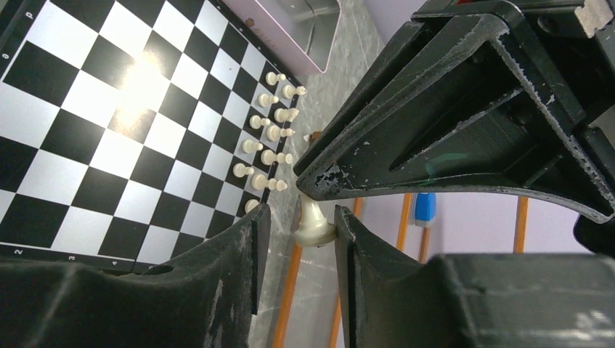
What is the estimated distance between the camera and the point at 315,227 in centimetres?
12.3

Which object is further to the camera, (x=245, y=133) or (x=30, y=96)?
(x=245, y=133)

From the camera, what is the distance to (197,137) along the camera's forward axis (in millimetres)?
316

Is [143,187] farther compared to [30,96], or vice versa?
[143,187]

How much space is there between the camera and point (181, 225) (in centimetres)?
31.0

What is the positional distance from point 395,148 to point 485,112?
0.102 ft

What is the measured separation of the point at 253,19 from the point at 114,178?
22.1cm

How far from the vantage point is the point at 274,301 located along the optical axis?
459 mm

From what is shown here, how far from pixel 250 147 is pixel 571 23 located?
321mm

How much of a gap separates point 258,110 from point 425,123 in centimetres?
29.5

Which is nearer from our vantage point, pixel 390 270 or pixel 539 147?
pixel 390 270

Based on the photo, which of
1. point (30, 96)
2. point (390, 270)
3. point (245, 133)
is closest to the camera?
point (390, 270)

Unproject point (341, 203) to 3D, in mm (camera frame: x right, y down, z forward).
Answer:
(65, 55, 598)

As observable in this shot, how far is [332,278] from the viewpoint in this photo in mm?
594

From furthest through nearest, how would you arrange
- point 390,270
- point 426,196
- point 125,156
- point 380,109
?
point 426,196
point 125,156
point 380,109
point 390,270

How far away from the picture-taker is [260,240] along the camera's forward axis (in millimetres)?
121

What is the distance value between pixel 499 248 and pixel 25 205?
2.056ft

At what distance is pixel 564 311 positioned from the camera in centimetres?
3.0

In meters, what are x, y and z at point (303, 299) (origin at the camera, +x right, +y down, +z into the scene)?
(-0.006, 0.207, 0.520)

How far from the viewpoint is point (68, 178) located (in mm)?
230

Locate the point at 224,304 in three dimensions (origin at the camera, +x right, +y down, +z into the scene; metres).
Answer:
(-0.020, 0.031, 0.076)

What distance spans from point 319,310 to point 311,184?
506 millimetres

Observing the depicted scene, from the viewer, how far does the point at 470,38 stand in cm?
8.6
